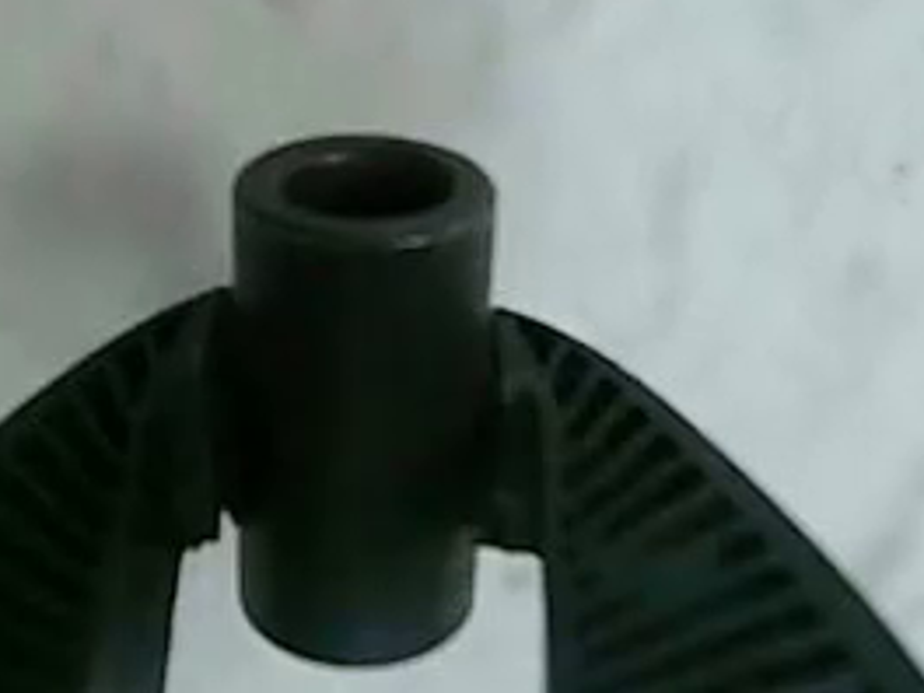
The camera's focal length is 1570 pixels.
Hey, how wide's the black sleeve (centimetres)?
That'd be about 1.8cm.
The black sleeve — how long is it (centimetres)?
4.2cm.
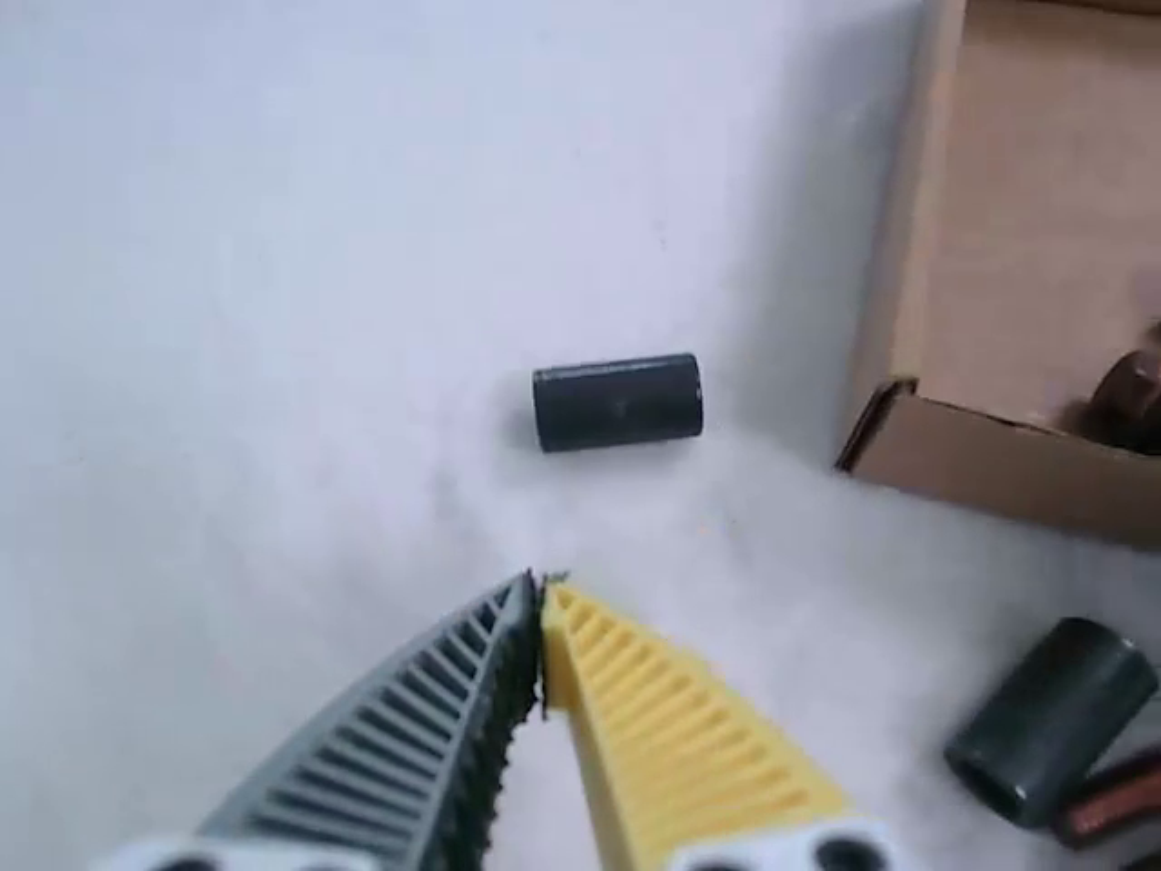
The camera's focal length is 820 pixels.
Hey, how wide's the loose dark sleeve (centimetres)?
That'd be about 1.8cm.
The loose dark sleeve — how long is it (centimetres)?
3.5cm.
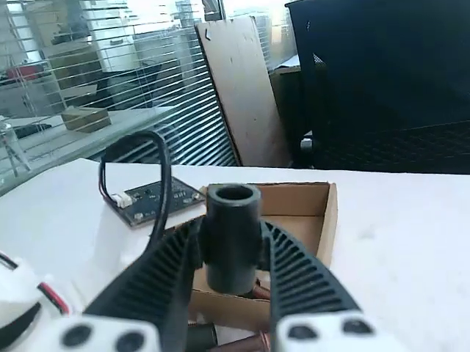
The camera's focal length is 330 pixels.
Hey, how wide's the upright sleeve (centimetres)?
That'd be about 2.2cm.
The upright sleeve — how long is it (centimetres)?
4.1cm.
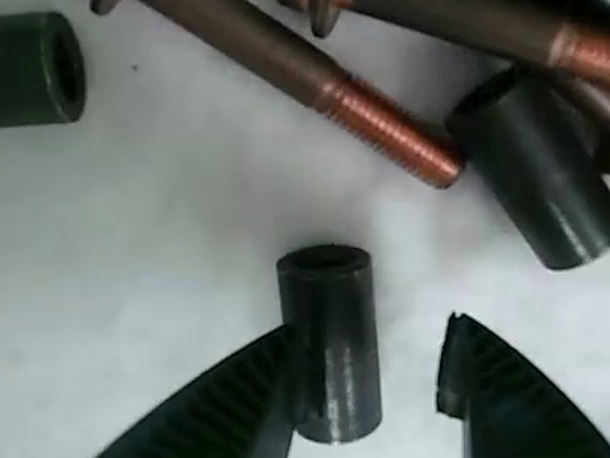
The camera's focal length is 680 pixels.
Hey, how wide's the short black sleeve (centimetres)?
That'd be about 1.6cm.
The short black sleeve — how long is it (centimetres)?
4.1cm.
